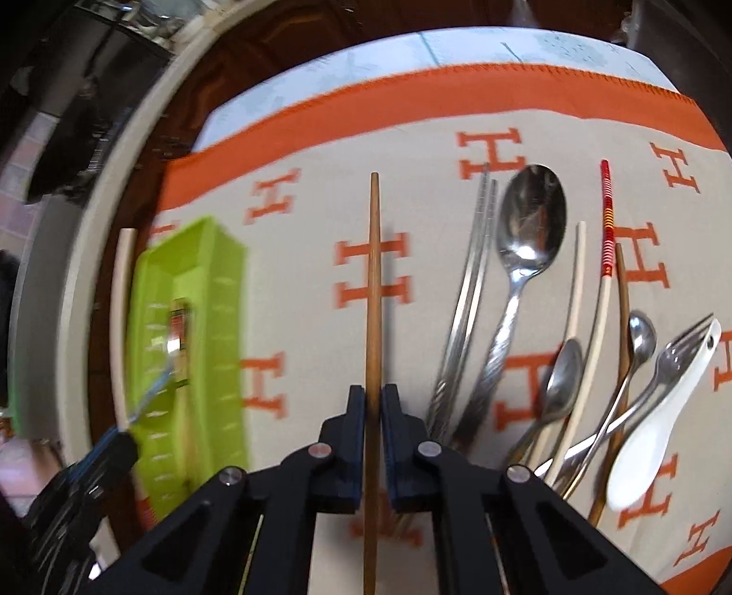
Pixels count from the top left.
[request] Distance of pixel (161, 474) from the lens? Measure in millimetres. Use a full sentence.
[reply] The camera is separated from pixel (161, 474) by 179 millimeters.
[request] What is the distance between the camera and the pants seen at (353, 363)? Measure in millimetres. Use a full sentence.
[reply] I can't spot any pants.
